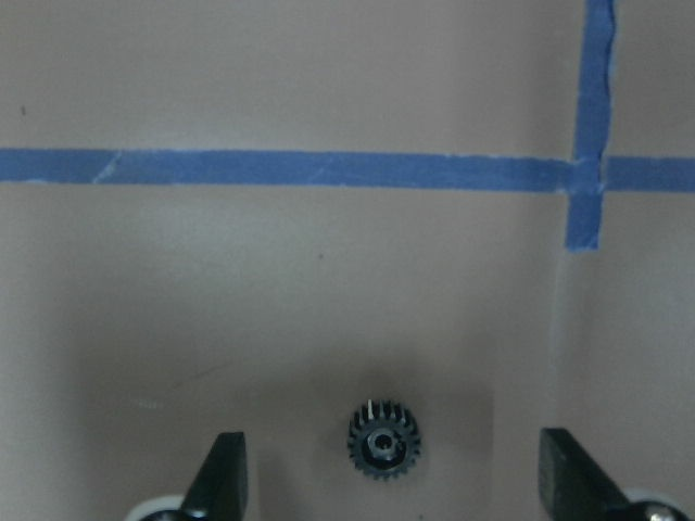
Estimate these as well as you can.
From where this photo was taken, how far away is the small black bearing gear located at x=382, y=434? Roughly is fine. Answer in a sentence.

Relative to the camera, the small black bearing gear located at x=382, y=434 sits at a depth of 6 inches.

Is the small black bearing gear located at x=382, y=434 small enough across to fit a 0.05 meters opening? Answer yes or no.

Yes.

